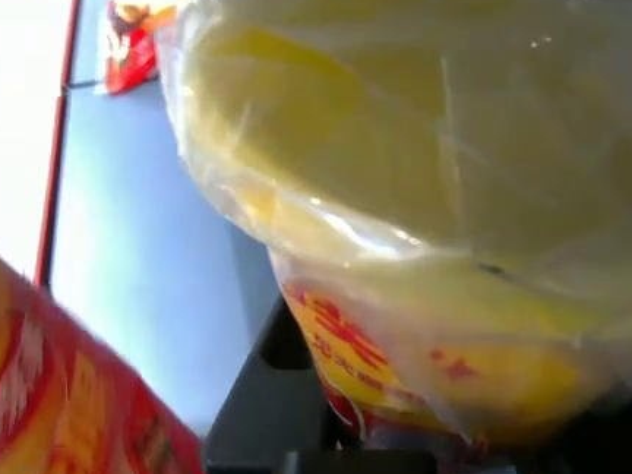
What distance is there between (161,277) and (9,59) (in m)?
0.342

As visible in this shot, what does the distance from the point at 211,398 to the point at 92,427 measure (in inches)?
5.17

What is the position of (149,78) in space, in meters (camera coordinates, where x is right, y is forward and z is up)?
(-0.157, 0.479, 0.152)

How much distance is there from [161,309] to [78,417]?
17.7cm

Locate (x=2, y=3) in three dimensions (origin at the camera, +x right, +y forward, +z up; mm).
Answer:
(-354, 591, 266)

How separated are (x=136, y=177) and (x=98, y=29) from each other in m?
0.244

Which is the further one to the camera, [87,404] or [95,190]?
[95,190]

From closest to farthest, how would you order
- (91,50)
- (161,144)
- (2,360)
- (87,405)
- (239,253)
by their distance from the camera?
1. (2,360)
2. (87,405)
3. (239,253)
4. (161,144)
5. (91,50)

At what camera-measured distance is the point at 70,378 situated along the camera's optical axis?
144mm

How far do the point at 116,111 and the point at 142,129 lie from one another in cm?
3.8

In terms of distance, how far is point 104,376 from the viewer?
165 millimetres

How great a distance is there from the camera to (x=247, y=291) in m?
0.324

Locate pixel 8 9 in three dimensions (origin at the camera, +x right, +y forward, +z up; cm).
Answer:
(-34.2, 58.1, 25.5)

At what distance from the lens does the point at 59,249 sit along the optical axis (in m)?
0.359

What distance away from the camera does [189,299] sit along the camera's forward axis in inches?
12.78

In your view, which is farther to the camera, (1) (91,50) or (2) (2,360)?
(1) (91,50)

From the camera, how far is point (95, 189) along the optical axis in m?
0.396

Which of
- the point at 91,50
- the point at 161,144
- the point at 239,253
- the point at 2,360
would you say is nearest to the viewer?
the point at 2,360

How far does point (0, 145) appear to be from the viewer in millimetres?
436

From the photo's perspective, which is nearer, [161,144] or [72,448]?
[72,448]

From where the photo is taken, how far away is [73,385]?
145 mm

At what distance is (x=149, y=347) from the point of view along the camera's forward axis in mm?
305

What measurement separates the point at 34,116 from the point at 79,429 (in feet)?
1.298
